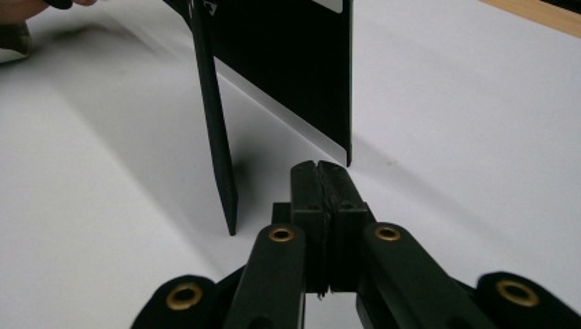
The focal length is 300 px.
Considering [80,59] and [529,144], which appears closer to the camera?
[529,144]

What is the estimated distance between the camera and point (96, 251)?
0.598 feet

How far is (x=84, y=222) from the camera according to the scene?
0.631 ft

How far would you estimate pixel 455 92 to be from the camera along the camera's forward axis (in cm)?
25.4

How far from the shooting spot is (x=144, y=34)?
302mm

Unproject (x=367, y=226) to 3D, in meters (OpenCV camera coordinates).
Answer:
(0.019, 0.016, 0.074)

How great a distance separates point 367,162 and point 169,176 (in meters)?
0.143

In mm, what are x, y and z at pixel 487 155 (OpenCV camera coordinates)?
(145, -6, 218)

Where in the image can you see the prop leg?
(215, 137)

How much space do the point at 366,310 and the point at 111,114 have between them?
251mm

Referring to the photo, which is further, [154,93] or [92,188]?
[154,93]

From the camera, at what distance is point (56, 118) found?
241 mm

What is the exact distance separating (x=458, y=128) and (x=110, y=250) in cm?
26.1

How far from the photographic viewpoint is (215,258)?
18.0 cm

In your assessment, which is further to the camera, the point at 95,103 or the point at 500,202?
the point at 95,103

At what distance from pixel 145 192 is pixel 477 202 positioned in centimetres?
22.4

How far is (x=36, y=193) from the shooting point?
204 mm

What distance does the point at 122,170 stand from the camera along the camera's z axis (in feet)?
0.702
